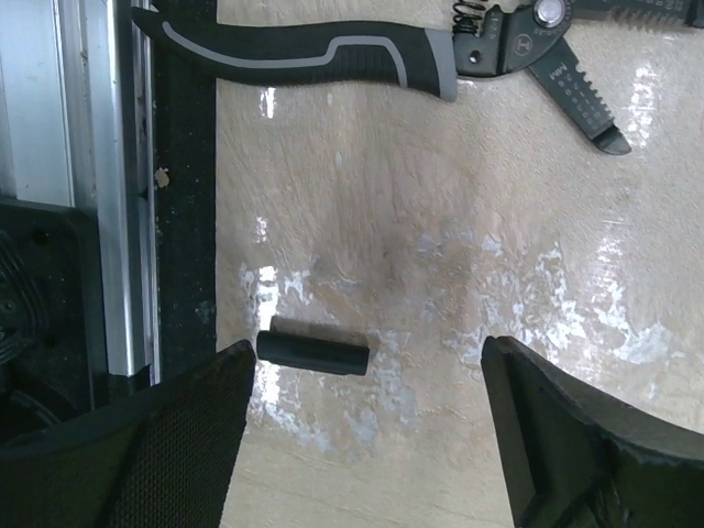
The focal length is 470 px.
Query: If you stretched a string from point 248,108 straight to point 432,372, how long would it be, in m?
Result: 0.117 m
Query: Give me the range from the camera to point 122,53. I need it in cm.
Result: 16.4 cm
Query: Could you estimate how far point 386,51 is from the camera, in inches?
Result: 5.6 in
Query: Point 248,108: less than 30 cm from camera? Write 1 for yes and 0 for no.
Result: 1
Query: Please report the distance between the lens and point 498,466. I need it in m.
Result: 0.188 m
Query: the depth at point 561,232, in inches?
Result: 6.2 in
